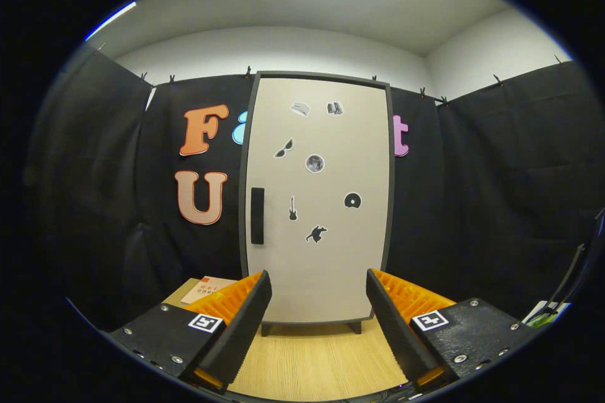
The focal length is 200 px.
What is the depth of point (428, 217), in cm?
109.7
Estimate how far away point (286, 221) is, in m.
0.441
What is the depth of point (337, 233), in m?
0.457
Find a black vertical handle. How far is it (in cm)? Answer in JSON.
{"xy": [257, 215], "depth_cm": 42.2}
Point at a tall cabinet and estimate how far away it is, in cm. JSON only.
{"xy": [319, 205], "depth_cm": 45.1}
